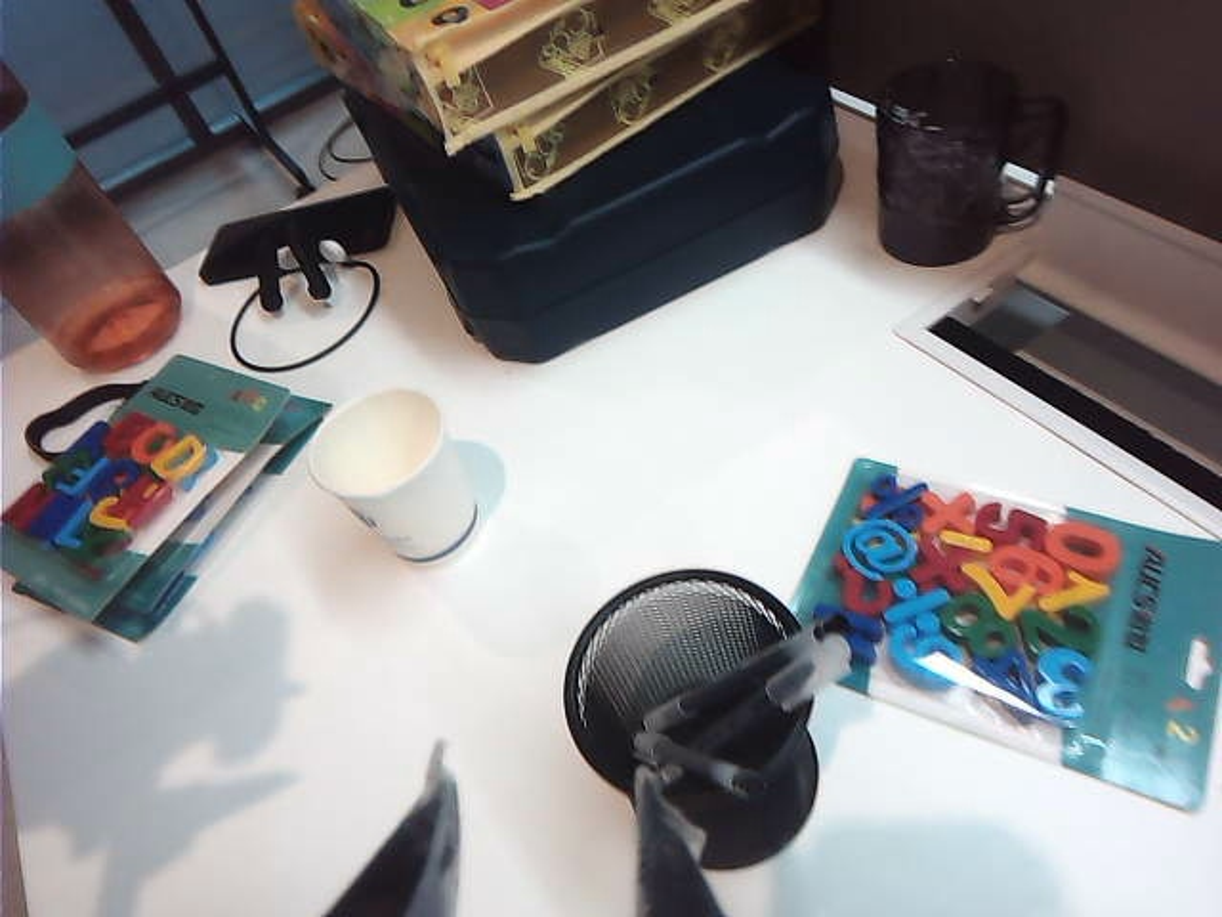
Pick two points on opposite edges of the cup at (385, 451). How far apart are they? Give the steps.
True size ≈ 9.6 cm
Opposite edges: (337, 409), (472, 528)
Apparent size = √((472 - 337)² + (528 - 409)²) = 180 px
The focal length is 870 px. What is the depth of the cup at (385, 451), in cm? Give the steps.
Distance from the camera = focal length · true size / apparent size = 870 · 9.6 / 180 = 46.4 cm
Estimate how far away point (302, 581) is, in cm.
50.7
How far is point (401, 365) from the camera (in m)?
0.614
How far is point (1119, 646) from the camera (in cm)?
38.1
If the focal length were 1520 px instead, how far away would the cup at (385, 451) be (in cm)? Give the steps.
Distance from the camera = focal length · true size / apparent size = 1520 · 9.6 / 180 = 81.1 cm
